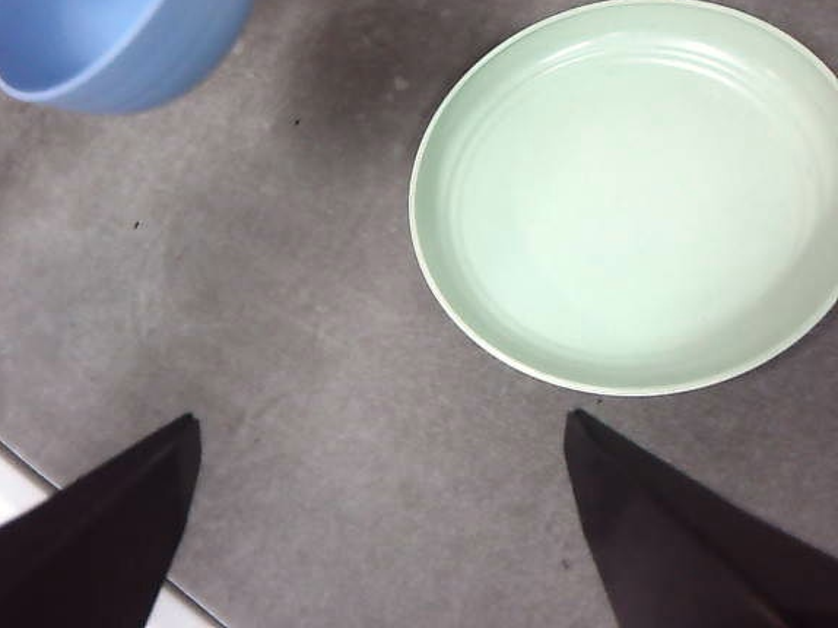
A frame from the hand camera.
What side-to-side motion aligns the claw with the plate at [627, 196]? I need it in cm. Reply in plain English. Close to 11.9 cm right.
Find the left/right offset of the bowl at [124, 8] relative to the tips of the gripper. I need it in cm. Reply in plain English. Maybe 12.0 cm left.
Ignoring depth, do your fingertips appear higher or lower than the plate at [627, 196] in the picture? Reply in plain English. In the picture, the fingertips appear lower than the plate at [627, 196].
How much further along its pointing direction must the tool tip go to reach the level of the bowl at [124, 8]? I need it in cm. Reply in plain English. Something like 22.8 cm.
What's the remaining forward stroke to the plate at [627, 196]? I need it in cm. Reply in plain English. About 21.0 cm.
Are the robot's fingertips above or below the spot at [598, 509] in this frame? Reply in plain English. The robot's fingertips appear above the spot at [598, 509] in the frame.
